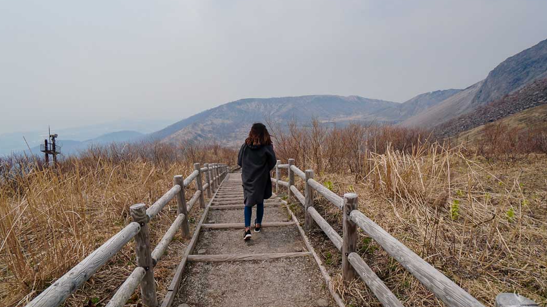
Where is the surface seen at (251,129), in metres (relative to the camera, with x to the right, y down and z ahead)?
(-0.34, -0.36, 3.70)

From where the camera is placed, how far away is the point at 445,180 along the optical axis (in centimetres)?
419

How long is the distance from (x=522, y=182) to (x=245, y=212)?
549cm

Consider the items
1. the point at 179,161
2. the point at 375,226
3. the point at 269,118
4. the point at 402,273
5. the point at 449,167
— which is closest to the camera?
the point at 375,226

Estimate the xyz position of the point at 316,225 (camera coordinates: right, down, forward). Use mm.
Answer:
(711, 1221, 4200)

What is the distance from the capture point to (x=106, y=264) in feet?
9.45

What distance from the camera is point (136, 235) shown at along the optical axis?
2.28m

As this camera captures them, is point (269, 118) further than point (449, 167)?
Yes

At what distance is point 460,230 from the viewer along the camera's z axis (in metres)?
3.10

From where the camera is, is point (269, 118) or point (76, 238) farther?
point (269, 118)

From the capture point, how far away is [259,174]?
3846mm

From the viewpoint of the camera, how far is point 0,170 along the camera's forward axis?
5356 millimetres

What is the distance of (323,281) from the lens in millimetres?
2878

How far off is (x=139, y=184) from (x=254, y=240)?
2.74 meters

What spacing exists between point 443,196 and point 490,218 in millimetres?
621

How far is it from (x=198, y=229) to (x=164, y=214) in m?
1.02

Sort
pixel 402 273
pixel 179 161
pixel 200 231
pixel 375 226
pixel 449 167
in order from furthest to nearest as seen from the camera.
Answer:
pixel 179 161 > pixel 200 231 > pixel 449 167 > pixel 402 273 > pixel 375 226

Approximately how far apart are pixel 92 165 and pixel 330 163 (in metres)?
7.42

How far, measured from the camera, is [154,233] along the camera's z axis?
397 cm

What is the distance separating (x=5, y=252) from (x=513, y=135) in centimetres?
1326

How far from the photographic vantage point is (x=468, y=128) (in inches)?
1255

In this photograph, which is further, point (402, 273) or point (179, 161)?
point (179, 161)

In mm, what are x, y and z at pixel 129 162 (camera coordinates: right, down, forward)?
(-4025, 261, 6749)
